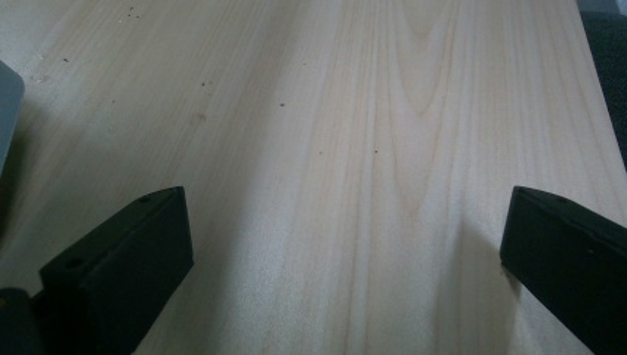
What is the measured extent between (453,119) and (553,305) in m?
0.071

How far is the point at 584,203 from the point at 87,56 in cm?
19.7

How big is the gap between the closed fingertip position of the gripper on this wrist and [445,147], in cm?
4.2

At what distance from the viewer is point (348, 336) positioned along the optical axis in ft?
0.288

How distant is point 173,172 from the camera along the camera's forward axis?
0.110 meters

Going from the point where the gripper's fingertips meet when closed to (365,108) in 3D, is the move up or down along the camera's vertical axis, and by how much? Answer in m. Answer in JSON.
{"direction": "up", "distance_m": 0.034}

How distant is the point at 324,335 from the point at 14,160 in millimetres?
121

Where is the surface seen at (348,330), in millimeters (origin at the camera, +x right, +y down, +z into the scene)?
(10, 42, 88)

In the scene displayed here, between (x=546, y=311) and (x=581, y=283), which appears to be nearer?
(x=581, y=283)

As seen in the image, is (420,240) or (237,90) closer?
(420,240)

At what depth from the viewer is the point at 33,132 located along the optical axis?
0.117 meters

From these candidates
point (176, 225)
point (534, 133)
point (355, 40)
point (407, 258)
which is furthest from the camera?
point (355, 40)

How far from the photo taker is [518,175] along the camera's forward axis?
0.111 m

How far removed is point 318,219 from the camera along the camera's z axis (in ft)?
0.337

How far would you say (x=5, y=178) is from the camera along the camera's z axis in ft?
0.356

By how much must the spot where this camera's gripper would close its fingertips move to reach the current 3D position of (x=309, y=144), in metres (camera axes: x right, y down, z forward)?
(-0.011, -0.019, 0.002)

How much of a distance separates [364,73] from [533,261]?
8.9cm

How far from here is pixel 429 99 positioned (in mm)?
125

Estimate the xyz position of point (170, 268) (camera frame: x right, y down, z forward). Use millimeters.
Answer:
(-34, 21, 75)

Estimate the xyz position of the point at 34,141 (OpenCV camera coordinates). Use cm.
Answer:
(-10.1, -1.3, 11.5)

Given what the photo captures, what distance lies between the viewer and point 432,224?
10.3cm

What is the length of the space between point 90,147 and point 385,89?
112 millimetres

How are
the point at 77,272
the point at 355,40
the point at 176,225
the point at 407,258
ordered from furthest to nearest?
the point at 355,40 → the point at 407,258 → the point at 176,225 → the point at 77,272

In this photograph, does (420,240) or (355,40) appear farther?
(355,40)

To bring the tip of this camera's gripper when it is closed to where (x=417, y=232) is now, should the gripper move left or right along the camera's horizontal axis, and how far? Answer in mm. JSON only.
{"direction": "right", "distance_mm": 23}

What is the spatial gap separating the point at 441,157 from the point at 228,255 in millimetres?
79

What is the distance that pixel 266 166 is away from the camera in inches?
4.39
